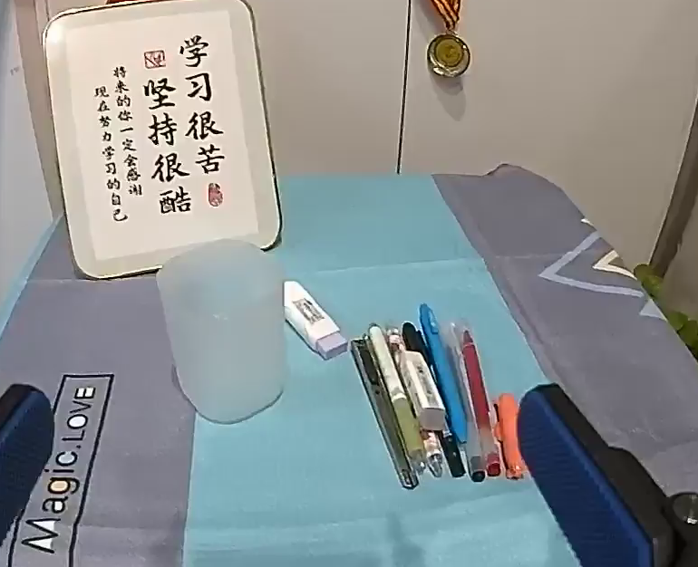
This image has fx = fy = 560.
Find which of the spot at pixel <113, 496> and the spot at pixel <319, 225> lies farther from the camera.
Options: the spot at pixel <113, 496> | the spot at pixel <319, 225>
the spot at pixel <319, 225>
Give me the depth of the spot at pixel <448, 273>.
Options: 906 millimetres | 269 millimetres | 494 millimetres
494 millimetres
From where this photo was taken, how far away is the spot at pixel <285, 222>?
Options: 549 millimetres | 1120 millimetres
549 millimetres
